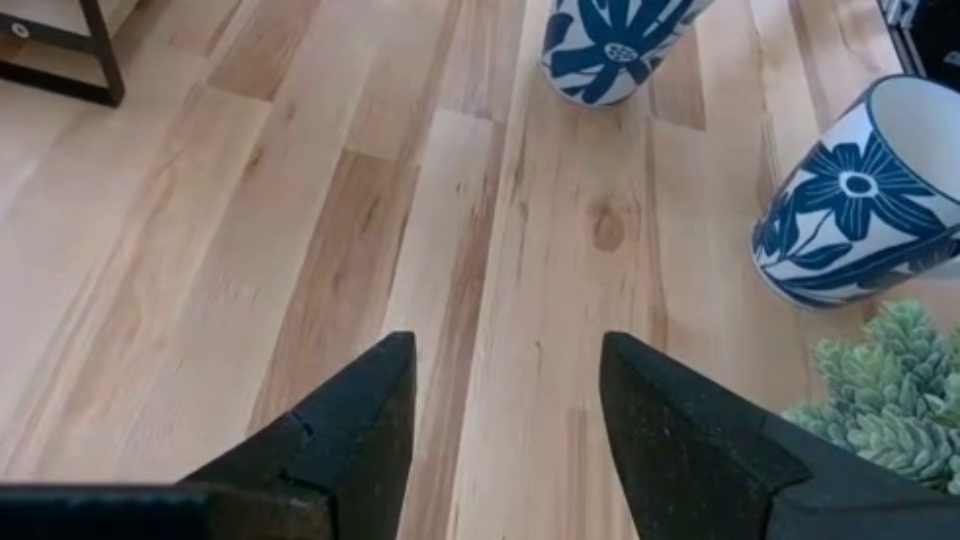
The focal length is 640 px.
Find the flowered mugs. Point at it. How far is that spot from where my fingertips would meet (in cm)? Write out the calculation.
Where the fingertips would meet: at (518, 362), depth: about 11.0 cm
Flowered mugs: at (906, 188), depth: about 26.9 cm
Forward = object depth - fingertip depth = 26.9 - 11.0 = 15.9 cm
Right of the fingertips: about 18.2 cm
Down from the fingertips: about -4.6 cm
Straight-line distance = sqrt(forward^2 + right^2 + down^2) = sqrt(15.9^2 + 18.2^2 + (-4.6)^2) = 24.6 cm
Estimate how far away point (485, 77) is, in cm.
40.0
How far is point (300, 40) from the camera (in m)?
0.38
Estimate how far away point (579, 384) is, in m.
0.30
